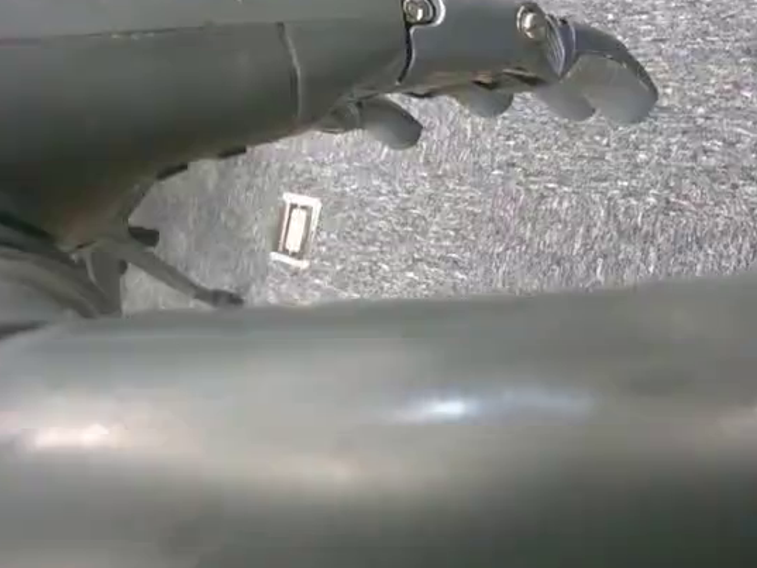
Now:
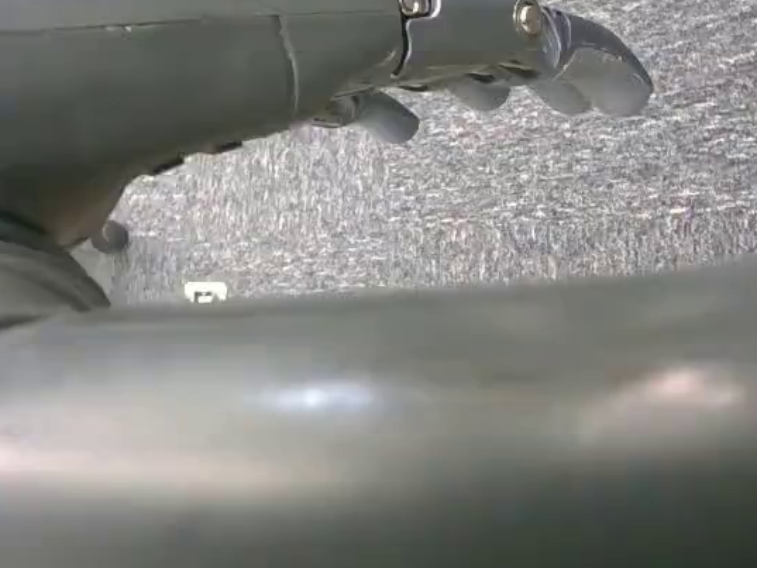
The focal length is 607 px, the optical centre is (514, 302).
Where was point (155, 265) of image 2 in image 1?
[259, 169]
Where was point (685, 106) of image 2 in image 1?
out of view
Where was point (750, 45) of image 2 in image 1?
out of view
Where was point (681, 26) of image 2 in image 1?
out of view
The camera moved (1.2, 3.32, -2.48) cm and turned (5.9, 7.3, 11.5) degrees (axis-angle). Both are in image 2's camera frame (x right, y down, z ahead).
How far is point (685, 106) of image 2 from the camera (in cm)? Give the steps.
Same point in image 1: out of view, so can't triangulate
Depth by eye: about 49.4 cm
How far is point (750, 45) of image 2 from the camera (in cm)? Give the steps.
Same point in image 1: out of view, so can't triangulate
Depth by eye: about 47.0 cm
